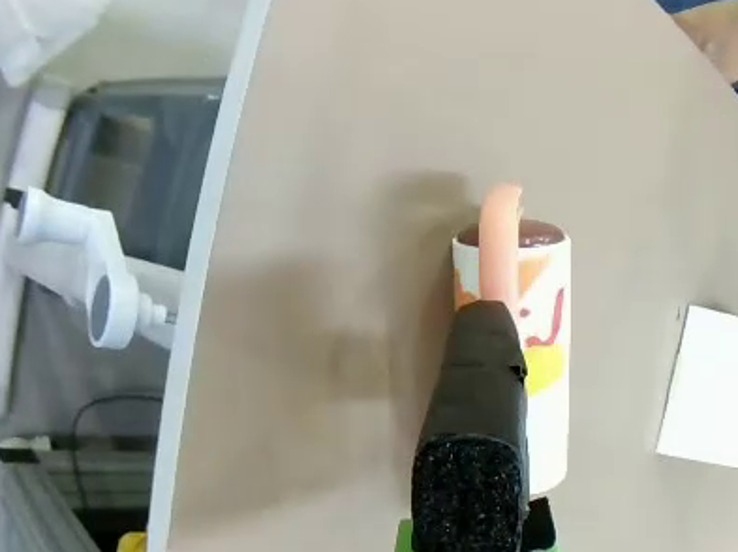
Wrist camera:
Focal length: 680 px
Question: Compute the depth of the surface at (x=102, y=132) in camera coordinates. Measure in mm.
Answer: approx. 912 millimetres

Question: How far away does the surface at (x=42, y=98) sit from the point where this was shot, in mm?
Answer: approx. 866 millimetres

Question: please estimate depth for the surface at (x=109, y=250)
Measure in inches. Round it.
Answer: approx. 14 inches

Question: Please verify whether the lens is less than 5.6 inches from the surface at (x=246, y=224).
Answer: no

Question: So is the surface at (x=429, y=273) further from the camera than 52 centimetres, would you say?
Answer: no

